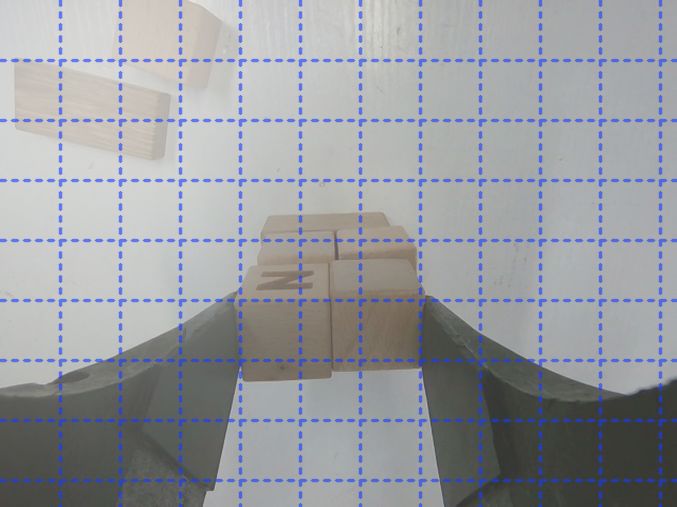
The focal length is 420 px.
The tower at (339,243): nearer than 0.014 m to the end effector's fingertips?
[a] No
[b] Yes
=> a
